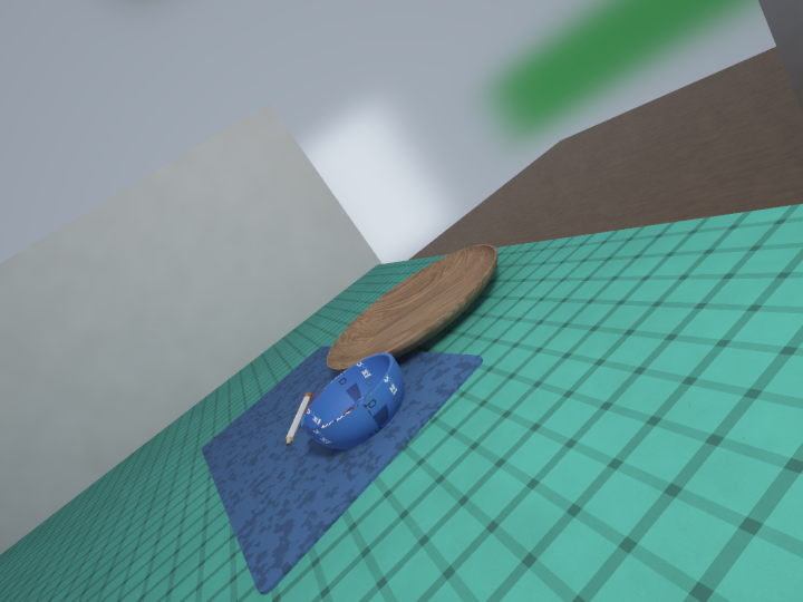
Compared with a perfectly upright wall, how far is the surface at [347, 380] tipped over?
7 deg
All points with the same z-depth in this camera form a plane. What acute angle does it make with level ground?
76 deg
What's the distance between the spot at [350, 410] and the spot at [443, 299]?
9.5 inches
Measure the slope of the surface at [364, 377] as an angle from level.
76 deg
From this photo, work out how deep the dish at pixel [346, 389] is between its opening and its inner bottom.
1.1 inches
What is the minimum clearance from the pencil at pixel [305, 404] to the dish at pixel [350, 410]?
2.3 inches
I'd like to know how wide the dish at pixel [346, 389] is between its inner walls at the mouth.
3.6 inches
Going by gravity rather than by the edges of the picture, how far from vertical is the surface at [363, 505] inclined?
90 deg
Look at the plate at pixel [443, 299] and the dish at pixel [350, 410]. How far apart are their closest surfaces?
0.3 inches
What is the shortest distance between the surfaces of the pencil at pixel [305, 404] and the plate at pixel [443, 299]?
1.7 inches
